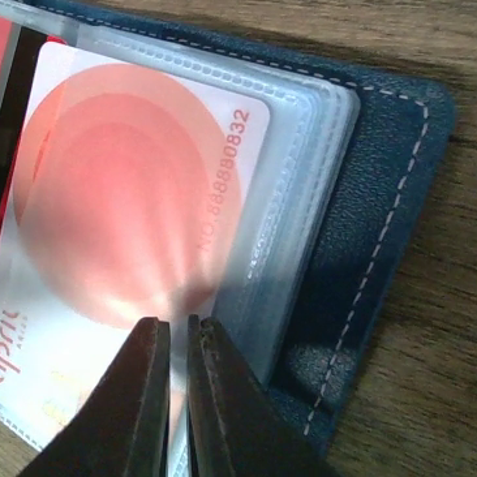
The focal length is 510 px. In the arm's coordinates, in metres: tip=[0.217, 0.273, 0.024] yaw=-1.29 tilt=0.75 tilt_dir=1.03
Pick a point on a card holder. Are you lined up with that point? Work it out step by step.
Card holder: at (405, 117)
Spot straight below the gripper: (182, 348)
Error right in the picture ≈ 0.040 m
Error up in the picture ≈ 0.042 m
Picture right, in the arm's axes = (cos(yaw), sin(yaw)) = (cos(-1.29), sin(-1.29)) = (0.277, -0.961)
Picture up, in the arm's axes = (-sin(yaw), cos(yaw)) = (0.961, 0.277)
Move = error right × picture right + error up × picture up = 0.040 × (0.277, -0.961) + 0.042 × (0.961, 0.277) = (0.051, -0.027) m
Goal = tip + move = (0.217, 0.273) + (0.051, -0.027) = (0.268, 0.246) m
Length of the move = √(0.051² + (-0.027)²) = 0.058 m
Lined up (within 0.02 m)? 0.058 ≥ 0.02, so no
